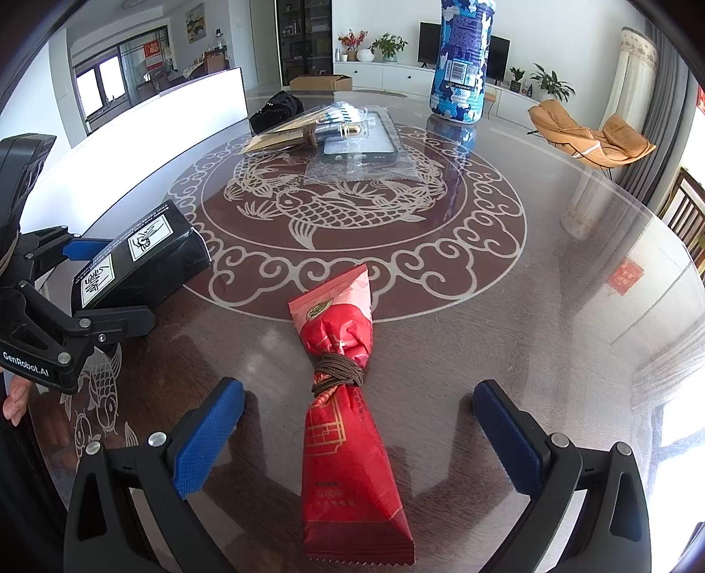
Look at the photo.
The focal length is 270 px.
[request] Which one's nearer, the spot at pixel [472, 394] or the spot at pixel [566, 217]? Answer in JSON.
[reply] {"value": "spot at pixel [472, 394]"}
[request] If I drew a straight line from the spot at pixel [566, 217] to the spot at pixel [328, 471], how long would it be, in inches? Answer in JSON.
[reply] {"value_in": 11.3}
[request] How far off is the spot at pixel [287, 472] from whoever took this picture, in inches? Answer in JSON.
[reply] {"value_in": 3.7}
[request] Taking 8 inches as the threshold, is the spot at pixel [202, 351] beyond it from the camera? Answer in JSON.
[reply] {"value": false}
[request] Which is closer: the spot at pixel [435, 87], the spot at pixel [328, 471]? Answer in JSON.
[reply] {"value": "spot at pixel [328, 471]"}
[request] camera to the spot at pixel [457, 123] distance pls
Answer in inches. Answer in JSON.
[reply] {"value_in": 13.2}
